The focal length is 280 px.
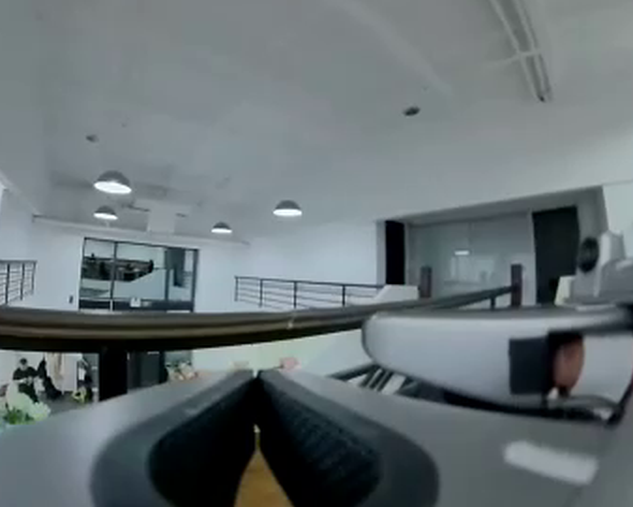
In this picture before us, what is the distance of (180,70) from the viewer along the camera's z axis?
2522mm

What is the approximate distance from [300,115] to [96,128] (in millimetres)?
3045

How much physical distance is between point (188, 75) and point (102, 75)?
40.64 inches

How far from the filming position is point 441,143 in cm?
444.0

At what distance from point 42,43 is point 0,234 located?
3193 millimetres

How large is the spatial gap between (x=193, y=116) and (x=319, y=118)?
5.936 feet

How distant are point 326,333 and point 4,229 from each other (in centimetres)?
535.2

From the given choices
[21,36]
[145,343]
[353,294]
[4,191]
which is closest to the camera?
[145,343]

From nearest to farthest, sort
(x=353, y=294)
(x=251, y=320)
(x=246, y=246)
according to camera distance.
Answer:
1. (x=251, y=320)
2. (x=353, y=294)
3. (x=246, y=246)

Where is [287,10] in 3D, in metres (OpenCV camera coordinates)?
(-0.151, -2.242, 2.085)

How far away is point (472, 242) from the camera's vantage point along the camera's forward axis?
565.9 cm

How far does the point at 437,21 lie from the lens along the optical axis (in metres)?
2.33

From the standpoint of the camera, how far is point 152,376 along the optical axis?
5.37m

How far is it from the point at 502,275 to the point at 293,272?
4330 mm

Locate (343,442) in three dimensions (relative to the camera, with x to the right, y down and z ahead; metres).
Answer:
(0.009, 0.051, 0.072)

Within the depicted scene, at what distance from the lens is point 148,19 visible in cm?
178.3

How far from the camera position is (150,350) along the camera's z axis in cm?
50.3

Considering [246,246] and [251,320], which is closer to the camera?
[251,320]

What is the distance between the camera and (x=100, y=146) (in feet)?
11.48

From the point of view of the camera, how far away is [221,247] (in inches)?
277.87

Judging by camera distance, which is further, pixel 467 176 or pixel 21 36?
pixel 467 176

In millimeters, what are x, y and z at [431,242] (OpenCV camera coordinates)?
(2449, -215, 6049)

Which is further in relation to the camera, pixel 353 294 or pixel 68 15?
pixel 353 294
